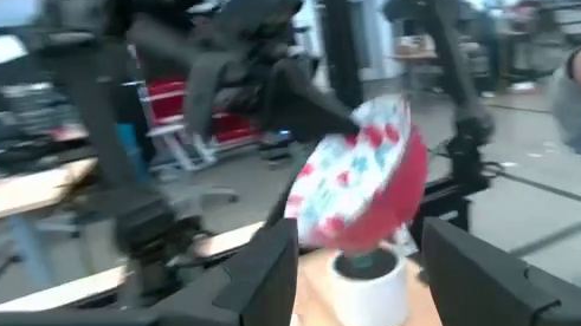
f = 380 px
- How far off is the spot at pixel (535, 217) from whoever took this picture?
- About 2.19 m.
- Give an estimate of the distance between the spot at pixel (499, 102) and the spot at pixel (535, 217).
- Straight line: 2.97 m.
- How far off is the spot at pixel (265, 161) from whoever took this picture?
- The camera is 4.08 m from the spot at pixel (265, 161).
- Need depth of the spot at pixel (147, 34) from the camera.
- The camera is 0.33 m from the spot at pixel (147, 34).
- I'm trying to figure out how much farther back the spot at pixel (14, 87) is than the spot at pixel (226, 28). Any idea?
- Estimated 3.18 m.
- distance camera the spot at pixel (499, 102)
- I'd estimate 4.67 m.
